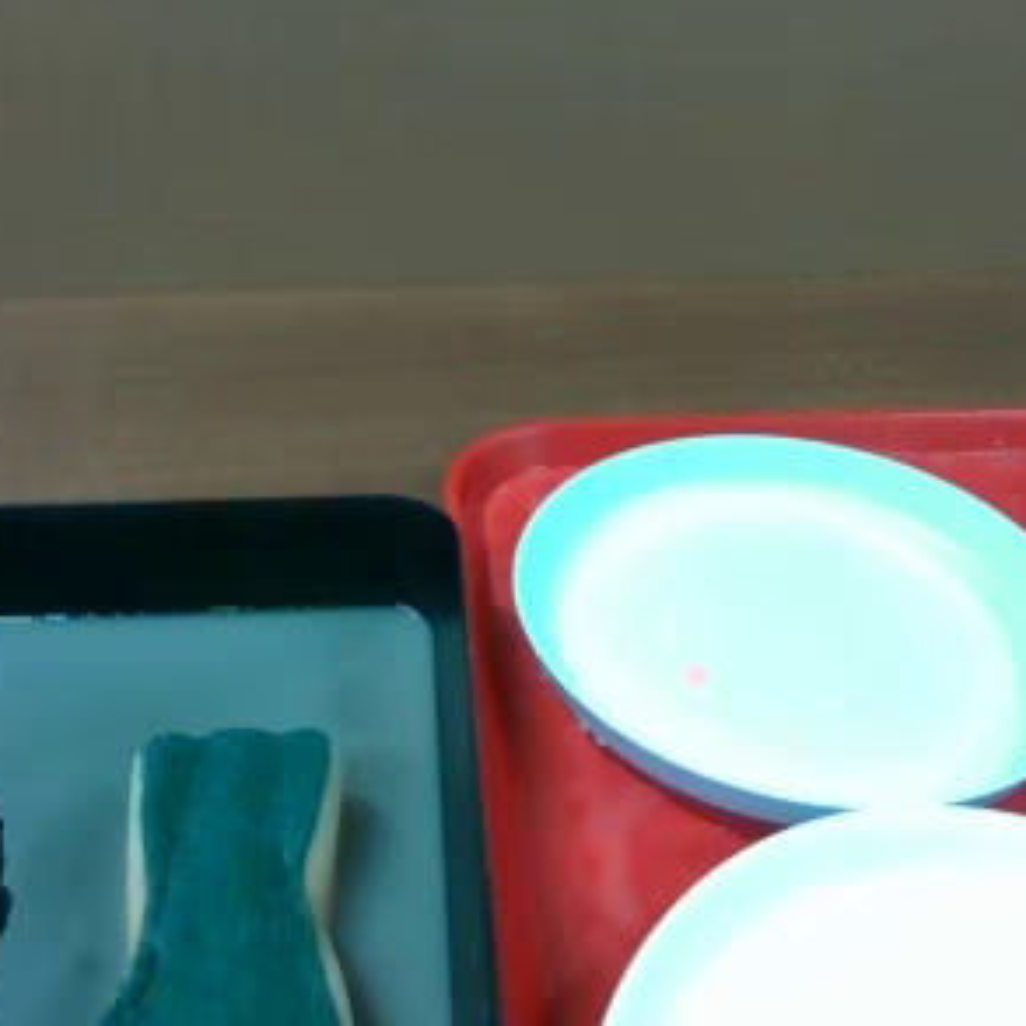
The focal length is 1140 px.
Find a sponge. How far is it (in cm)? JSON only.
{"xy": [232, 793], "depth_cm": 27.4}
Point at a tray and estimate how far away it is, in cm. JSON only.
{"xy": [607, 845], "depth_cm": 30.2}
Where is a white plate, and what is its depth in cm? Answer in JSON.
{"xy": [940, 915], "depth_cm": 28.1}
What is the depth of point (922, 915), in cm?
28.1
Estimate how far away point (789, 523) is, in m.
0.437
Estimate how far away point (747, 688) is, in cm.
35.7
